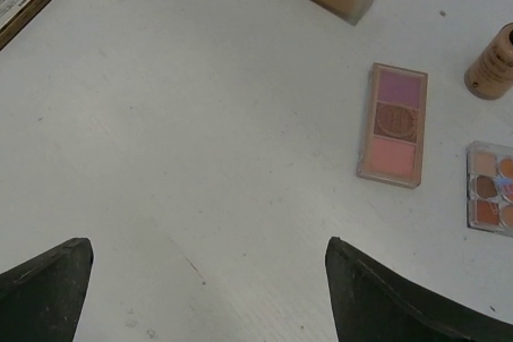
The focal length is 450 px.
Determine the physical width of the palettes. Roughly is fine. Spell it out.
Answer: four centimetres
